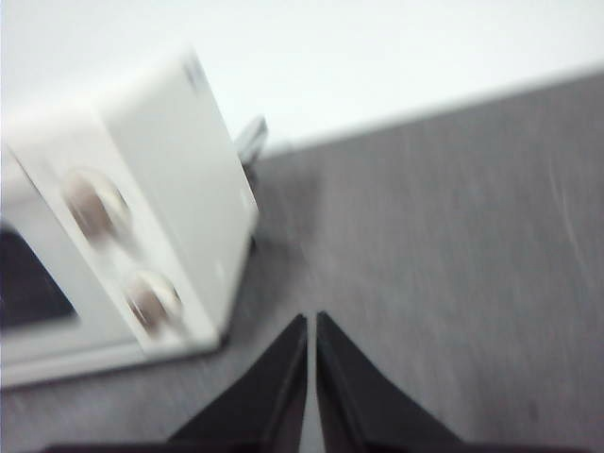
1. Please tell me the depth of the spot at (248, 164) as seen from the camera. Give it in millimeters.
about 717mm
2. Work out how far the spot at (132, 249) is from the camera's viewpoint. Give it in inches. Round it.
about 11in
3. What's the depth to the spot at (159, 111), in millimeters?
about 303mm
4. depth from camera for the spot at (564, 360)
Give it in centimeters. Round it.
about 26cm
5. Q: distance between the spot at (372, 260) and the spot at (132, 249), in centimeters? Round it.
about 21cm
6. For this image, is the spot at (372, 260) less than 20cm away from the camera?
no
